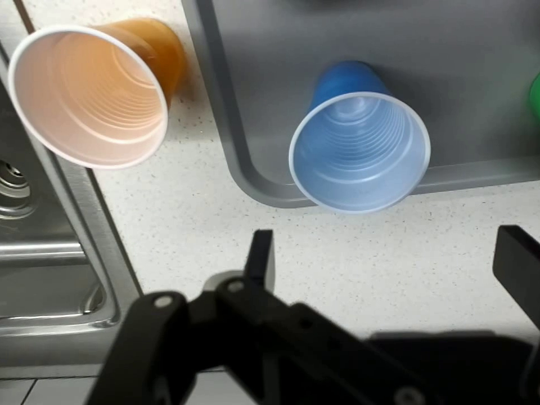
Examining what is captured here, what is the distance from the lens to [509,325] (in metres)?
0.535

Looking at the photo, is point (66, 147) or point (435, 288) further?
point (435, 288)

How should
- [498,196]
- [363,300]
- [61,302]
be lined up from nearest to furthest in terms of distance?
[498,196], [363,300], [61,302]

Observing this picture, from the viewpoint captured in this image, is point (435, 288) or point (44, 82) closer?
point (44, 82)

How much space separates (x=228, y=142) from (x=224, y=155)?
30 mm

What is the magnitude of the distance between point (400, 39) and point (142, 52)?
0.205 m

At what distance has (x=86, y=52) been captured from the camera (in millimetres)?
312

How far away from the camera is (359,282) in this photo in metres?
0.504

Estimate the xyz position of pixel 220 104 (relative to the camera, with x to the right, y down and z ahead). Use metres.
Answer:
(-0.042, -0.086, 0.362)

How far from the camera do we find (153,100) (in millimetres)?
353

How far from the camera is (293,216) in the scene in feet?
1.478

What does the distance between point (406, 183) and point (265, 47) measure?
0.167m

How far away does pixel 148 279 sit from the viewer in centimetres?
52.1

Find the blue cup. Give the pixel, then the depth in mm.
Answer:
(360, 152), 337 mm

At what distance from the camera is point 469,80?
1.135 feet

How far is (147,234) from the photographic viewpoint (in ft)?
1.570

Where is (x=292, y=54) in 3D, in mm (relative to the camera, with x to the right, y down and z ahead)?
(20, -126, 346)

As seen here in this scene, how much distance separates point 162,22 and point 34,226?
444mm
